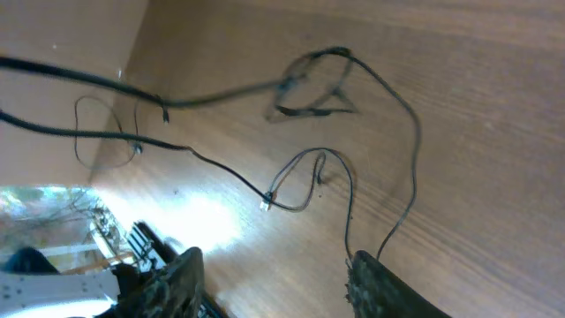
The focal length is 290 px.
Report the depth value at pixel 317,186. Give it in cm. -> ~47.4 centimeters.
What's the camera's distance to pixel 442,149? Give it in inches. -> ~14.9 inches.
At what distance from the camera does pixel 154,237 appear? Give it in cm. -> ~70.6 centimeters.
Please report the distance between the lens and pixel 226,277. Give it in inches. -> ~22.0 inches.
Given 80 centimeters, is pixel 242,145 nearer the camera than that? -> Yes.
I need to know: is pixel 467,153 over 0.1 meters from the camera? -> Yes.
